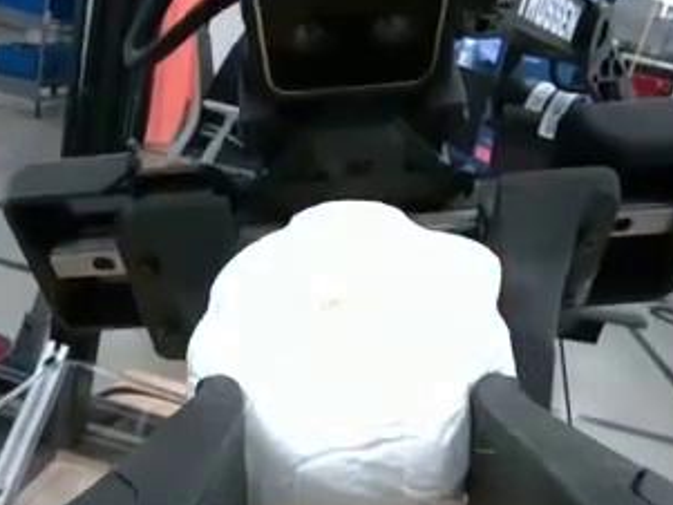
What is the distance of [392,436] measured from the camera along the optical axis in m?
0.098

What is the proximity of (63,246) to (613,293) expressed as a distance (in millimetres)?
159

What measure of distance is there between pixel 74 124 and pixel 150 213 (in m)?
0.471

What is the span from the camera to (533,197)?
177 mm

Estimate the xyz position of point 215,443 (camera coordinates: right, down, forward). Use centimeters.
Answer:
(-1.4, 2.2, 8.3)

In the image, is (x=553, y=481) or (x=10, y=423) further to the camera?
(x=10, y=423)

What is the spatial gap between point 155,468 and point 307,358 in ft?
0.119

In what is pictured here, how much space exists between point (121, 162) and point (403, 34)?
78 millimetres

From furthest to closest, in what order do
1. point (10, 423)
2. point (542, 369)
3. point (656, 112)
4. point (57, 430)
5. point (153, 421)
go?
point (153, 421) → point (57, 430) → point (10, 423) → point (656, 112) → point (542, 369)

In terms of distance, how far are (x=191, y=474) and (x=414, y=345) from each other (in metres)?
0.043

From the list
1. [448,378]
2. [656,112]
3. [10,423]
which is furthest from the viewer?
[10,423]

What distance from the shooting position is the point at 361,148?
19.1 centimetres

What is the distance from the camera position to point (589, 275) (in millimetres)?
189

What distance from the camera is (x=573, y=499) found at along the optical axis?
74mm

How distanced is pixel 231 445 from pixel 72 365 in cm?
58.0

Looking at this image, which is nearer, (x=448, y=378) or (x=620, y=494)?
(x=620, y=494)

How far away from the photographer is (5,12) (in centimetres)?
506.8

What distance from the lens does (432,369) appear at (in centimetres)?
10.4

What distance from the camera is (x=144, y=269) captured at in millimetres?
179

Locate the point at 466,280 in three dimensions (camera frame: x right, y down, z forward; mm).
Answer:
(20, 5, 116)

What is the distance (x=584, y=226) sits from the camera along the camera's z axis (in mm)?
181

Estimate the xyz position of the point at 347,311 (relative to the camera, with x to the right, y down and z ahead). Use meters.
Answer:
(0.002, 0.009, 0.110)

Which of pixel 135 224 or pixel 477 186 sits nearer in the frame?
pixel 135 224
